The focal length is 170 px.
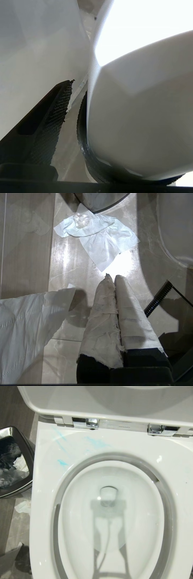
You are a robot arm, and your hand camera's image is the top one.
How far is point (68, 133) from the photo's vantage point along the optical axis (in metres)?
0.284

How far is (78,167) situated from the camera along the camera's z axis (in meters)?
0.257

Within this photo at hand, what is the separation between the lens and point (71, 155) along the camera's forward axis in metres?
0.265

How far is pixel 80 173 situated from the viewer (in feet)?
0.829
